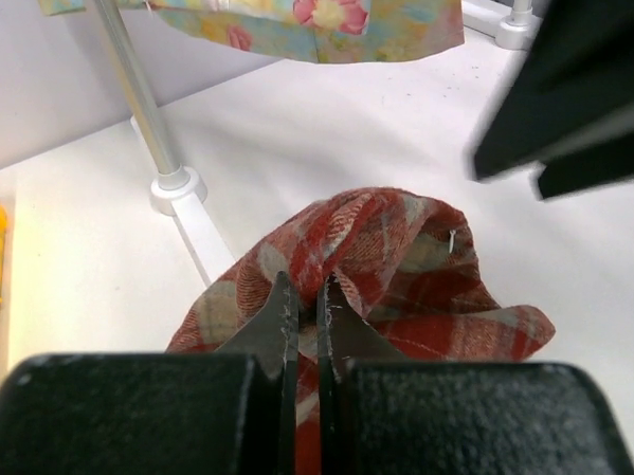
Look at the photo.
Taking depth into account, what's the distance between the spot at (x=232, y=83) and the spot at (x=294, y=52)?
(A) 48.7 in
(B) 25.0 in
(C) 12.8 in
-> C
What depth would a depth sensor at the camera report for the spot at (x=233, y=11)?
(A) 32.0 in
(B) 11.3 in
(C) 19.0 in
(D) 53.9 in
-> B
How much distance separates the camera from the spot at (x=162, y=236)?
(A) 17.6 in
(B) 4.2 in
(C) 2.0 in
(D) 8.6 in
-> A
